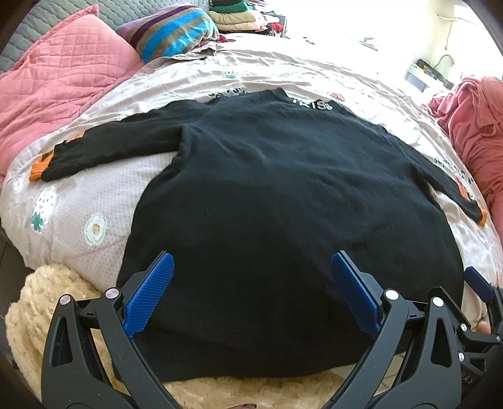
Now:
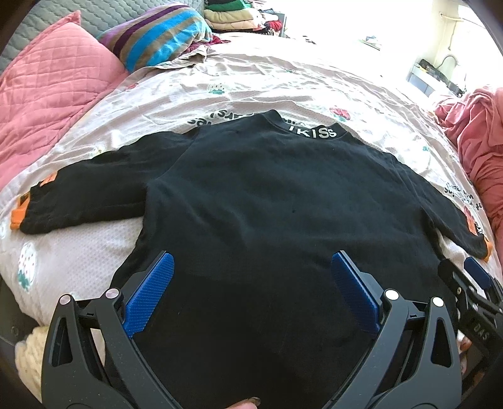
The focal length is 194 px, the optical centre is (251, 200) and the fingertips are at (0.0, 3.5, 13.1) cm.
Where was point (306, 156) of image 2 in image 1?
[307, 119]
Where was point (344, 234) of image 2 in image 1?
[341, 167]
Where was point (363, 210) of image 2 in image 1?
[357, 157]
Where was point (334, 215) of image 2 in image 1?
[333, 156]
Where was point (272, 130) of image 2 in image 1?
[278, 101]
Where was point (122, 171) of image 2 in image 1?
[155, 123]
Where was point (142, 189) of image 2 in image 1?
[177, 130]
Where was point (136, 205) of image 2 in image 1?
[171, 141]
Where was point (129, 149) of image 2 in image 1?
[158, 111]
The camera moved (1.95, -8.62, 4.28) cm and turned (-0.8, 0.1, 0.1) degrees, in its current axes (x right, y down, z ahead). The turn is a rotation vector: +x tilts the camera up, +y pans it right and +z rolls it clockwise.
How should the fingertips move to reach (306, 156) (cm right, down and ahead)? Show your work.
Match in image 1: (307, 119)
Lens distortion: too large to triangulate
Depth ≈ 27.1 cm
Right of the camera ≈ 8.1 cm
Down from the camera ≈ -6.4 cm
Offset = (right, down, depth) - fingertips = (8.1, -6.4, 27.1) - (0.0, 3.5, 13.1) = (8.1, -9.9, 14.0) cm
If I closed now, would that point be between the fingertips? no
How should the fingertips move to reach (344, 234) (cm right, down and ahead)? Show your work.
Match in image 1: (341, 167)
Lens distortion: too large to triangulate
Depth ≈ 19.9 cm
Right of the camera ≈ 10.5 cm
Down from the camera ≈ 3.8 cm
Offset = (right, down, depth) - fingertips = (10.5, 3.8, 19.9) - (0.0, 3.5, 13.1) = (10.5, 0.3, 6.8) cm
If I closed now, would that point be between the fingertips? no
